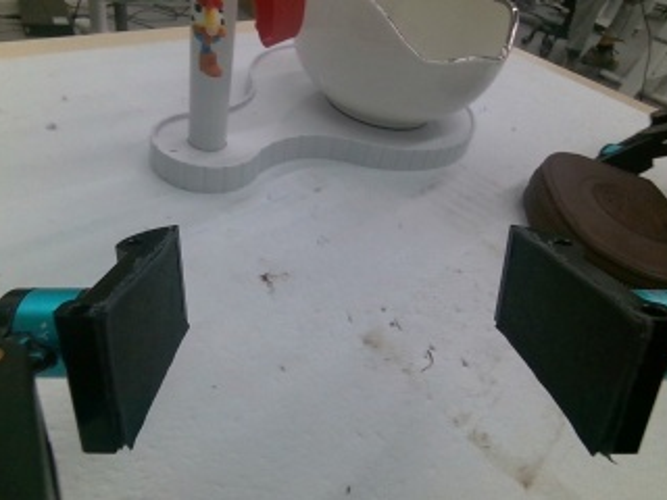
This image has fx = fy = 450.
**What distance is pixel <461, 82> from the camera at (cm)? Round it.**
26 centimeters

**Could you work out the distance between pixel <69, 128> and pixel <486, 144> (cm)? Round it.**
28 centimeters

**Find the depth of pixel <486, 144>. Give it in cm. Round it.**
35 centimeters

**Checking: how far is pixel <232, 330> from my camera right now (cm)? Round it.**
17 centimeters

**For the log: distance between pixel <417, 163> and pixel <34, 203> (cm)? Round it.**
21 centimeters

